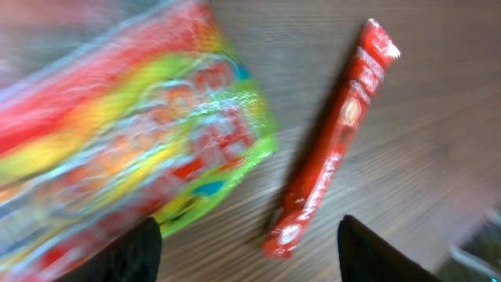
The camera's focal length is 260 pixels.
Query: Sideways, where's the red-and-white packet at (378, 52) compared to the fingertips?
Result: 0.079 meters right.
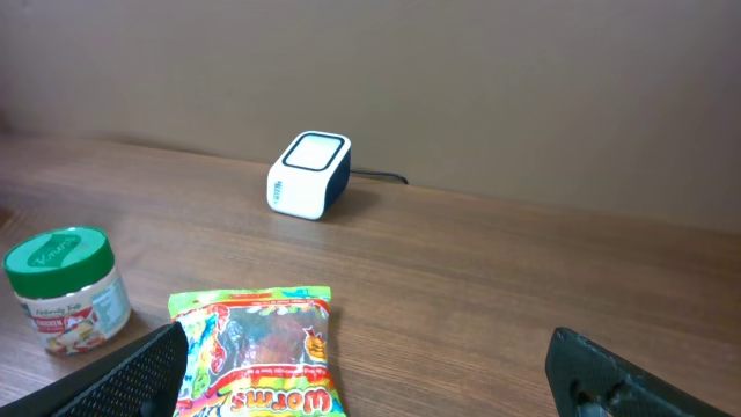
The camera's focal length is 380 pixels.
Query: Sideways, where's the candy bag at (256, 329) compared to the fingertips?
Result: 0.086 meters left.
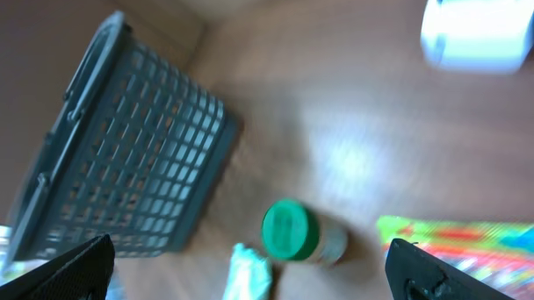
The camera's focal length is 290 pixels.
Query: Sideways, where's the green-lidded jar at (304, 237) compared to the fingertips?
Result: 0.053 meters right.
